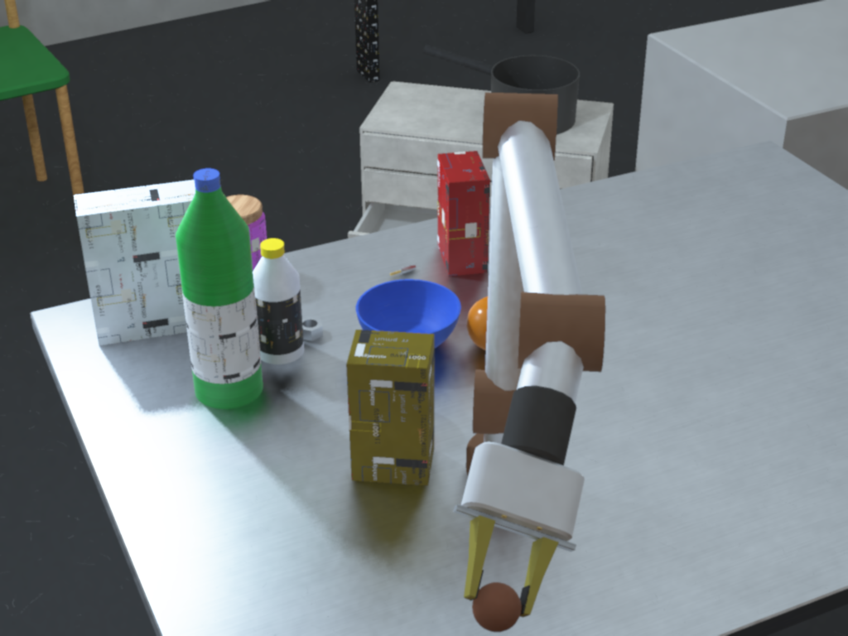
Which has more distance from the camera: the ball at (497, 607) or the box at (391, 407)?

box

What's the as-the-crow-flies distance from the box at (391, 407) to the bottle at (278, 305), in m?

0.29

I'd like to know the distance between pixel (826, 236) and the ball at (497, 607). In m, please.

1.13

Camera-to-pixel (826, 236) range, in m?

2.06

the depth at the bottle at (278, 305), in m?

1.74

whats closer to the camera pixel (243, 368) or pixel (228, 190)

pixel (243, 368)

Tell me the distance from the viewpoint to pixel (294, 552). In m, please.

1.49

